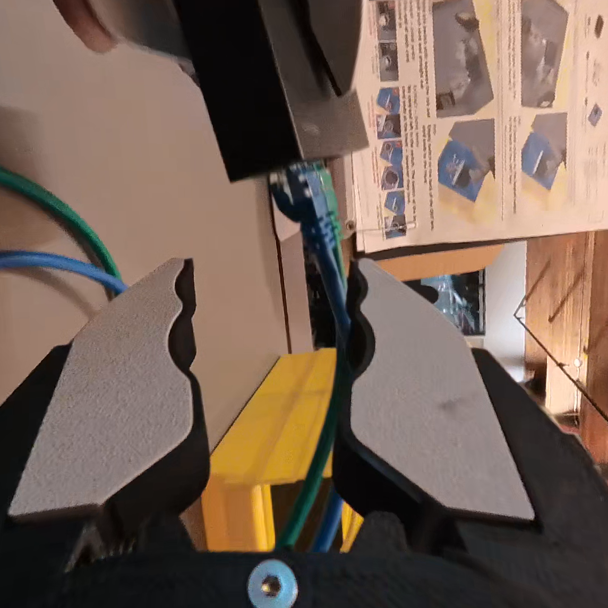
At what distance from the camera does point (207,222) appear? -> Approximately 35.3 cm.
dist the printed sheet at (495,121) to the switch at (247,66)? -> Approximately 52.1 cm.
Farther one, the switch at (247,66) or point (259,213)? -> Point (259,213).
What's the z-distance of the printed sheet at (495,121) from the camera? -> Approximately 53.8 cm.
